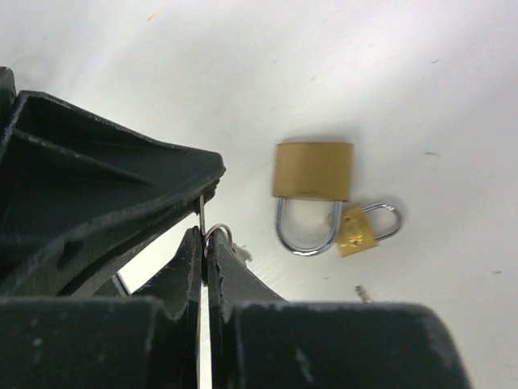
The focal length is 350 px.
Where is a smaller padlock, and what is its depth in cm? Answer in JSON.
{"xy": [358, 239], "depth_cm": 29.7}
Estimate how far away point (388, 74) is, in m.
0.31
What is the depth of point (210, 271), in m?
0.10
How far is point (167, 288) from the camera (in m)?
0.08
